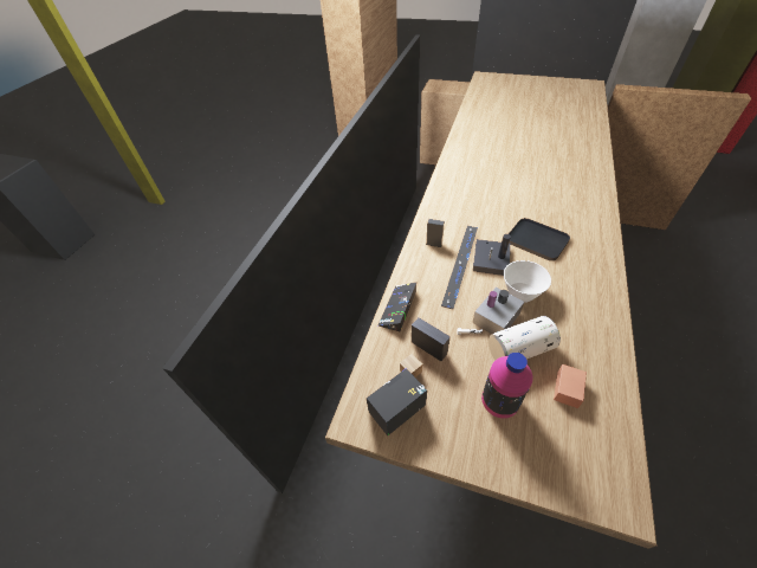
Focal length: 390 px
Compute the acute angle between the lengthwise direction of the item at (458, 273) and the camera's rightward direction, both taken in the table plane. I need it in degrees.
70°

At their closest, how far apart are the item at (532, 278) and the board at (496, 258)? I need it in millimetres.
17 millimeters

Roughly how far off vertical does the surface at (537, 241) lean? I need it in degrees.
89°

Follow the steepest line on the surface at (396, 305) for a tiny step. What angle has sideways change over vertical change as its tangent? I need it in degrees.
58°

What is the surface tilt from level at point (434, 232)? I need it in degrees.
90°

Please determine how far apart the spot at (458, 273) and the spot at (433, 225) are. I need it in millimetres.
133 millimeters

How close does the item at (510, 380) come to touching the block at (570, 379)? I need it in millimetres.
62 millimeters

